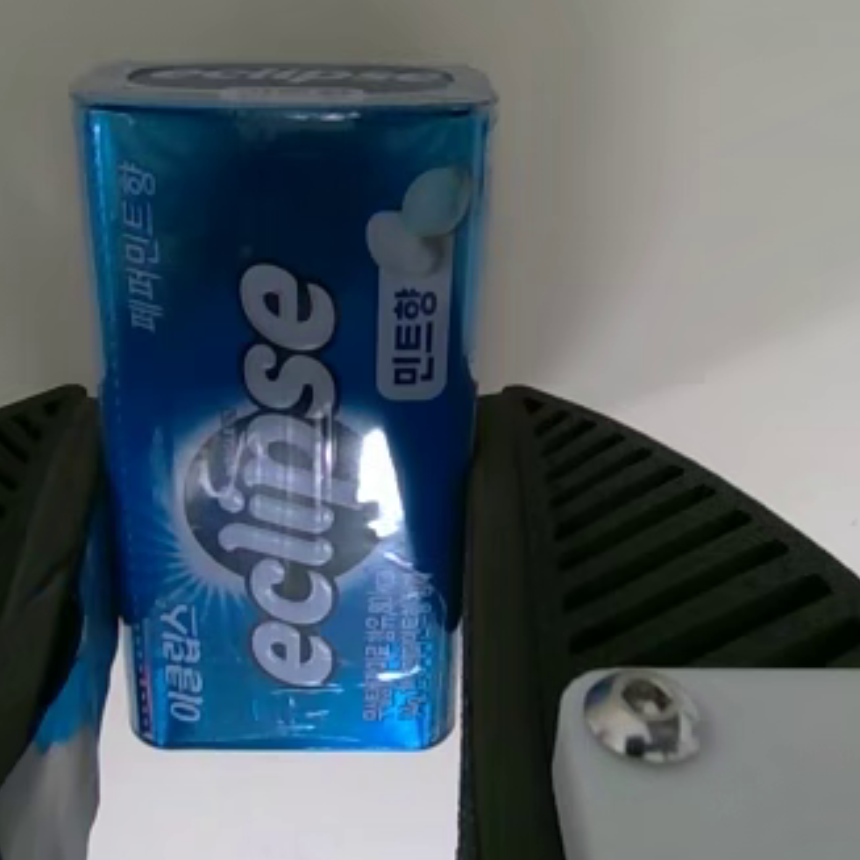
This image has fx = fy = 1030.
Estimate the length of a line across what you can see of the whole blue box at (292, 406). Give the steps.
True size: about 3.8 cm
Edge pixels: (103, 406), (474, 406)
Size in pixels = 474 - 103 = 371 px
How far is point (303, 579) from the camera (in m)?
0.110
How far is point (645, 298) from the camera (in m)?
0.135
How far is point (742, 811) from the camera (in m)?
0.060
